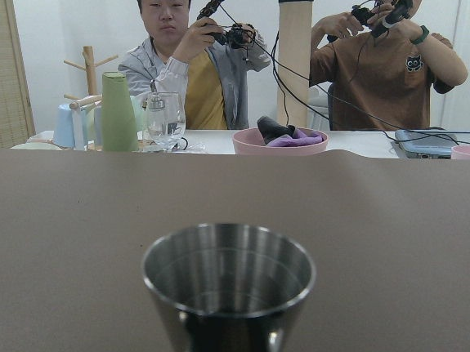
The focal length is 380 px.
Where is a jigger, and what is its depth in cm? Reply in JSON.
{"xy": [229, 286], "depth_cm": 12.7}
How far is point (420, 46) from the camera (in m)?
1.245
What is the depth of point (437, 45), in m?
1.236
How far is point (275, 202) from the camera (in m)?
0.440
